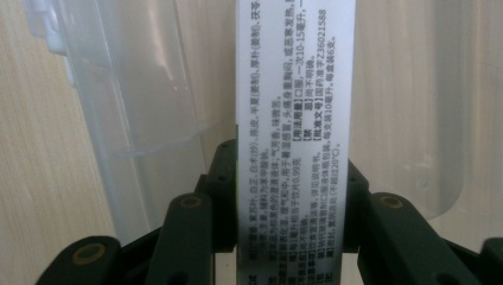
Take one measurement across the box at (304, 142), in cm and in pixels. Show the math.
Real span: about 2.9 cm
Opposite edges: (237, 142), (348, 142)
Span in the image = 348 - 237 = 111 px
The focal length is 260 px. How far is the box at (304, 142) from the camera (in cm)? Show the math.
Distance from the camera = focal length * real span / span in the image = 260 * 2.9 / 111 = 6.8 cm
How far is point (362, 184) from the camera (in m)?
0.078
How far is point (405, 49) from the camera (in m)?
0.167
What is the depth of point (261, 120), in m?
0.064
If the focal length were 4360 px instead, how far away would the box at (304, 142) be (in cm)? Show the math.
Distance from the camera = focal length * real span / span in the image = 4360 * 2.9 / 111 = 113.9 cm
